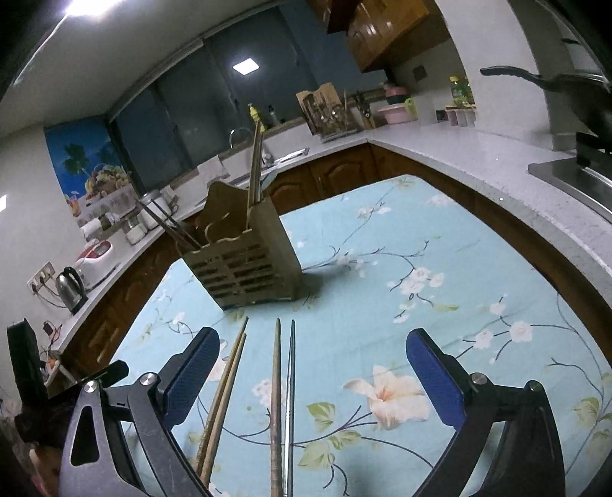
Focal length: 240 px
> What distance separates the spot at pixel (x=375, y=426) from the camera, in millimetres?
148 millimetres
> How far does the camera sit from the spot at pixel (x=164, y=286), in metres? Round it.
0.58 metres
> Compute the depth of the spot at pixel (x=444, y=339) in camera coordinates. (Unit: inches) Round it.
7 inches
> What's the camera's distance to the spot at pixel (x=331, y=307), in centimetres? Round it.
28 centimetres
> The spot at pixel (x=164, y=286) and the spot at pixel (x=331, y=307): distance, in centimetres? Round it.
53 centimetres
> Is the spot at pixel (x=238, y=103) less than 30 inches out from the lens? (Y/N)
N
